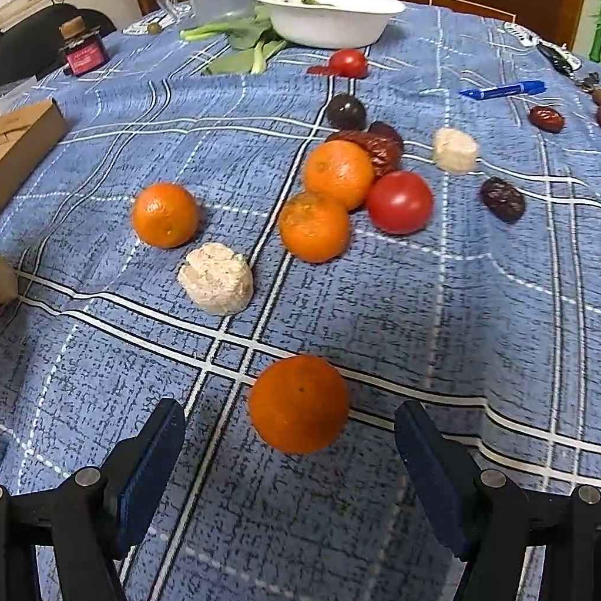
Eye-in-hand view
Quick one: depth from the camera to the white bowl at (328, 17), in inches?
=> 9.4
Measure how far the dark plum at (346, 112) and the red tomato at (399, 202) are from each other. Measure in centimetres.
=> 9.3
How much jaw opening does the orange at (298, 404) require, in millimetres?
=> 34
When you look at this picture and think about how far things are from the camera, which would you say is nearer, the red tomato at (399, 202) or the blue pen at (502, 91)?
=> red tomato
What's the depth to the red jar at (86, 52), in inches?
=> 13.5
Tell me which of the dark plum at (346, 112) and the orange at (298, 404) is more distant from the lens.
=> dark plum
